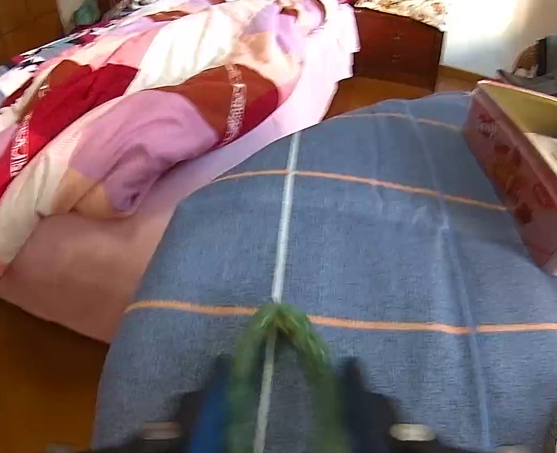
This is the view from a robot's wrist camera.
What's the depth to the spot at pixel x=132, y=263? 42.3 cm.
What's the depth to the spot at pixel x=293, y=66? 67.7 cm.
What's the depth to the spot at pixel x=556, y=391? 10.4 cm.
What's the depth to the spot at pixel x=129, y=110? 41.2 cm.
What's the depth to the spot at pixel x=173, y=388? 11.4 cm.
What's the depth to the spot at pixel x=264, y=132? 63.7 cm.
